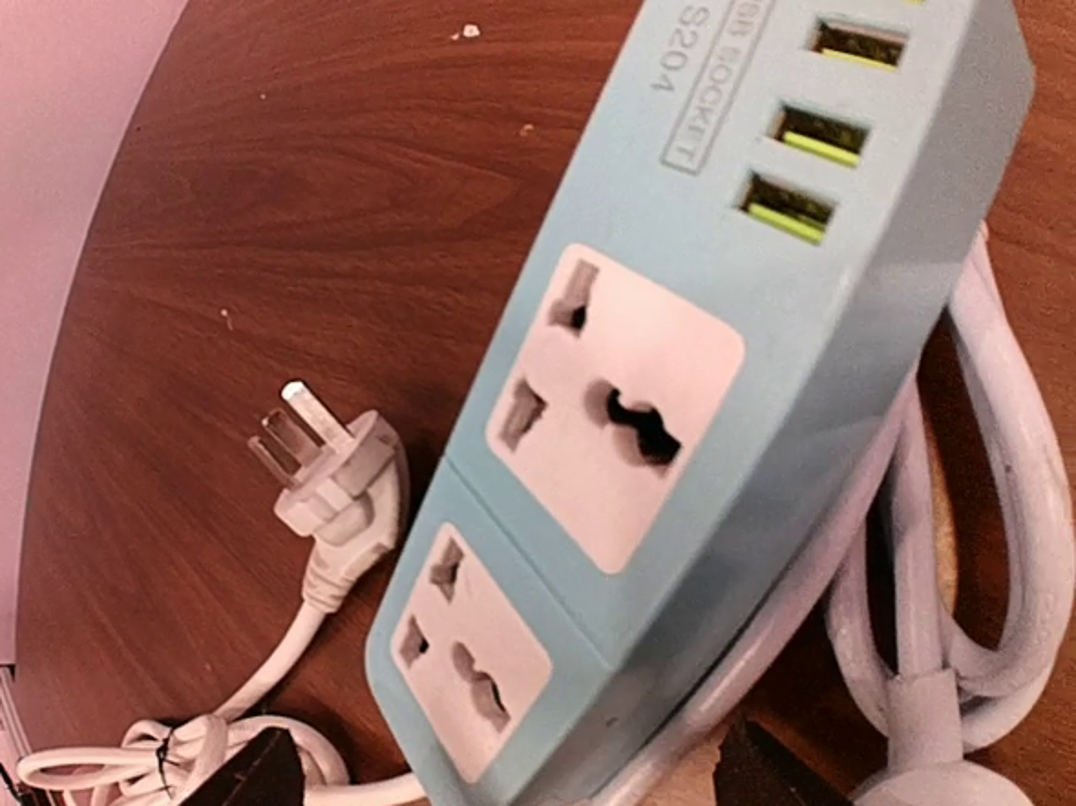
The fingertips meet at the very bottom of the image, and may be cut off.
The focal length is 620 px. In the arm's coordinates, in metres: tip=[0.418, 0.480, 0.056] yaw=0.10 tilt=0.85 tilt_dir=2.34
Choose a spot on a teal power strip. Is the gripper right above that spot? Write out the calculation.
Teal power strip: at (859, 329)
Going straight down, the gripper lands at: (510, 766)
Gap right in the image ~ 0.058 m
Gap up in the image ~ 0.056 m
Image right, in the arm's axes = (cos(yaw), sin(yaw)) = (cos(0.10), sin(0.10)) = (0.995, 0.100)
Image up, in the arm's axes = (-sin(yaw), cos(yaw)) = (-0.100, 0.995)
Move = gap right * image right + gap up * image up = 0.058 * (0.995, 0.100) + 0.056 * (-0.100, 0.995) = (0.052, 0.062) m
New position = tip + move = (0.418, 0.480) + (0.052, 0.062) = (0.470, 0.542) m
Length of the move = sqrt(0.052**2 + 0.062**2) = 0.081 m
Lined up (within 0.02 m)? 0.081 >= 0.02, so no
